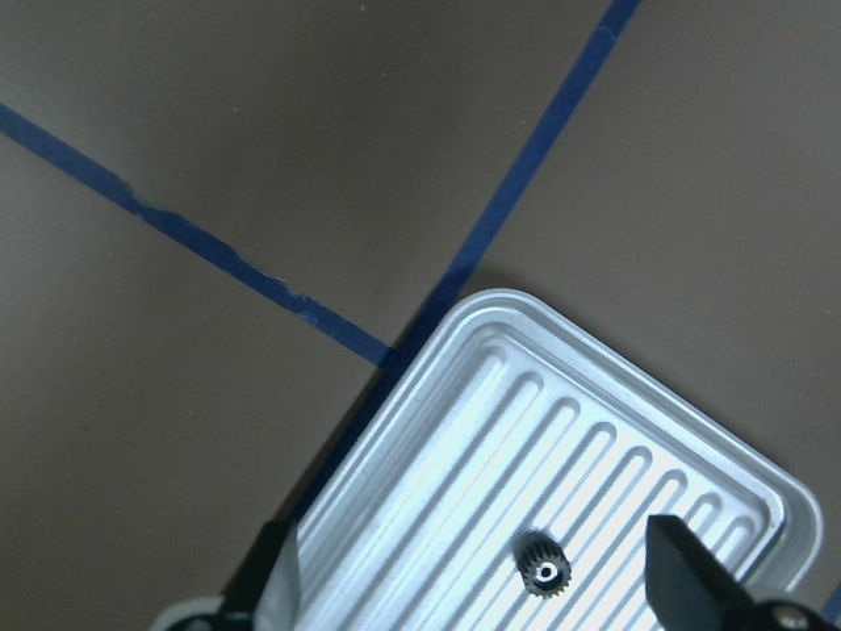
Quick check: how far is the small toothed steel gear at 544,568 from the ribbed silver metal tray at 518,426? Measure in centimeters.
roughly 6.2 centimeters
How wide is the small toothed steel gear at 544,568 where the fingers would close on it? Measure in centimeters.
roughly 2.0 centimeters
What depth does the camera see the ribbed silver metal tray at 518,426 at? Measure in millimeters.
roughly 262 millimeters
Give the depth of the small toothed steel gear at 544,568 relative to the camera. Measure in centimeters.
roughly 26.2 centimeters
